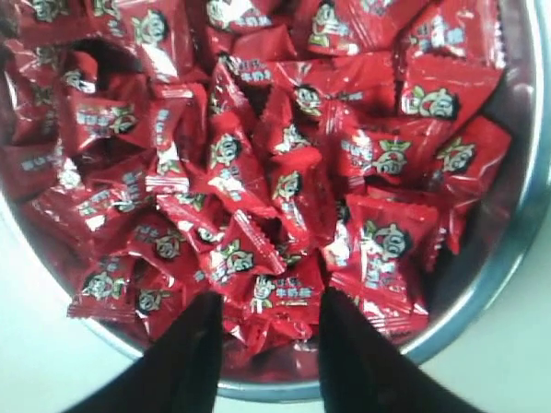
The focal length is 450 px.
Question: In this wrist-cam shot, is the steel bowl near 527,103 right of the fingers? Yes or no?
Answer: Yes.

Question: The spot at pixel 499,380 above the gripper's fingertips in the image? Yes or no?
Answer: No.

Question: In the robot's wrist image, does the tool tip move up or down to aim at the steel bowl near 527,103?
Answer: up

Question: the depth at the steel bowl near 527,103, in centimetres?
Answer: 13.3

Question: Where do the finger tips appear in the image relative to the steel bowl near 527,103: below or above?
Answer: Below.

